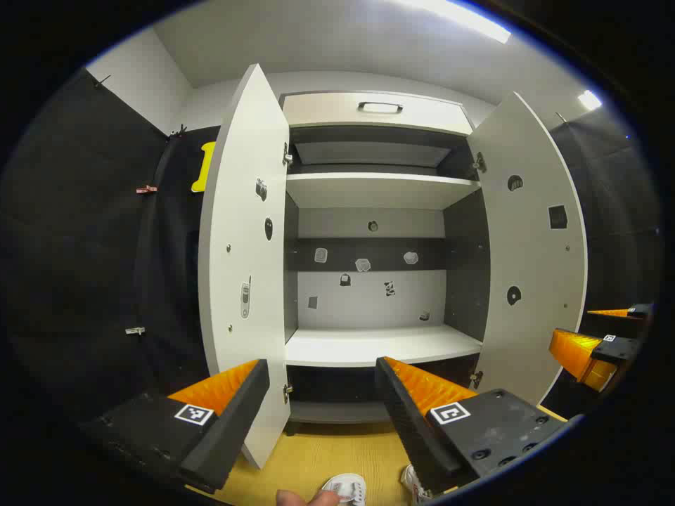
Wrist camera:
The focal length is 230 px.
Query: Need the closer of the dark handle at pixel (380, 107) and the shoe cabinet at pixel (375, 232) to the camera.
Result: the dark handle
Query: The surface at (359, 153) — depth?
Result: 62.8cm
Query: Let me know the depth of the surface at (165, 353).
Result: 65.6cm
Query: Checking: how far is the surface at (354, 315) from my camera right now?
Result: 66.8cm
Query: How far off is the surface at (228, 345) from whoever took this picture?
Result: 20.5cm
